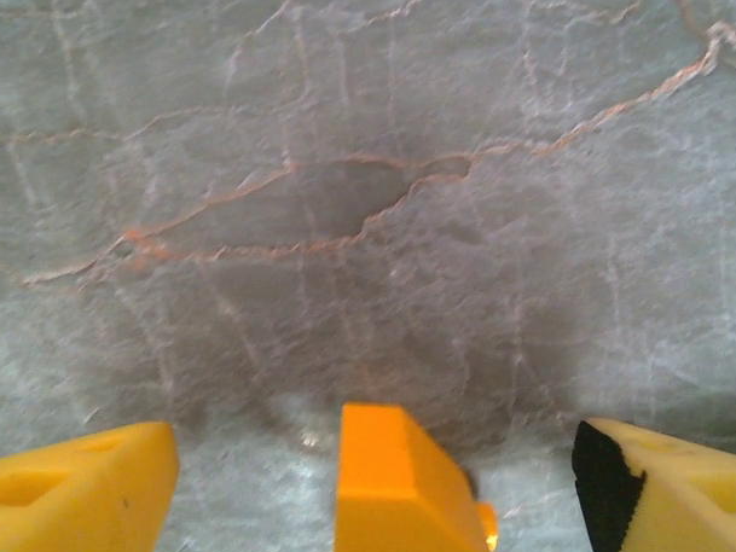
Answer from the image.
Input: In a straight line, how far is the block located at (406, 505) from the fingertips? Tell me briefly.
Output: My estimate: 2.2 cm.
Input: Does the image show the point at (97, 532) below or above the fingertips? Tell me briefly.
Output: The point at (97, 532) appears below the fingertips in the image.
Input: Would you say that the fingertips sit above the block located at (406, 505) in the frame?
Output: Yes.
